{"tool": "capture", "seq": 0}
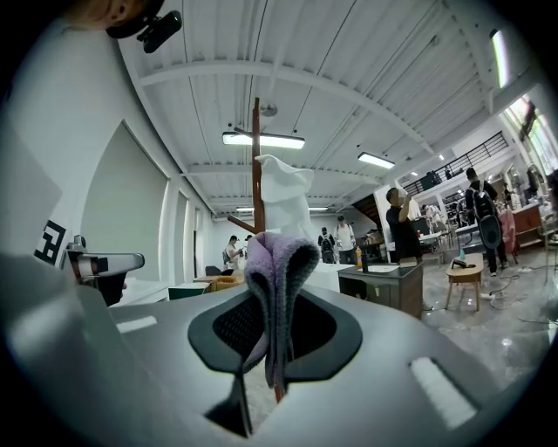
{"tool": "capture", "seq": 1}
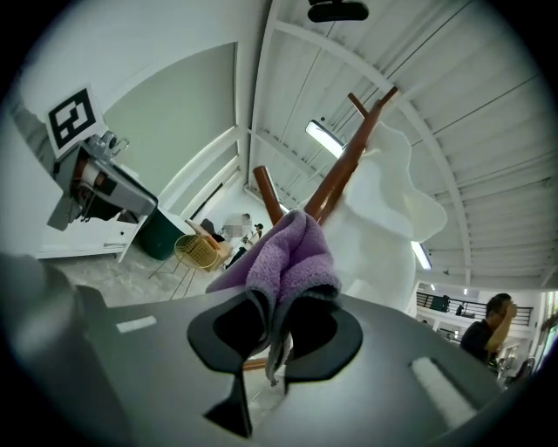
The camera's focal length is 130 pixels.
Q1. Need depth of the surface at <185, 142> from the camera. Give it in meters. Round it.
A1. around 1.5m

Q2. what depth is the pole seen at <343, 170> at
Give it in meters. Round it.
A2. around 0.2m

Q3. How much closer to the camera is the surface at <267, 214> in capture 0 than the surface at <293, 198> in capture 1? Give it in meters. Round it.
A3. 3.6m

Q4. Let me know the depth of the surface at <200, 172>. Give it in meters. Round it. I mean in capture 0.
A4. around 2.3m

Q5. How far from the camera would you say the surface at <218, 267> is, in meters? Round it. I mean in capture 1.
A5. around 2.9m

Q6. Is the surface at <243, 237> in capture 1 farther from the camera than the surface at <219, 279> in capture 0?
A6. yes

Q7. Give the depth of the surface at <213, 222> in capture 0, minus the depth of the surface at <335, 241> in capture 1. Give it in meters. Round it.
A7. 4.3m

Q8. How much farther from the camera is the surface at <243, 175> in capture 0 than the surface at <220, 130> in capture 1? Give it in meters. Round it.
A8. 1.1m

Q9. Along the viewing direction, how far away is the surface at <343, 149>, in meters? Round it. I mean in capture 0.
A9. around 2.4m

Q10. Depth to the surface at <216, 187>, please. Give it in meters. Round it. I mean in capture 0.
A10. around 3.3m

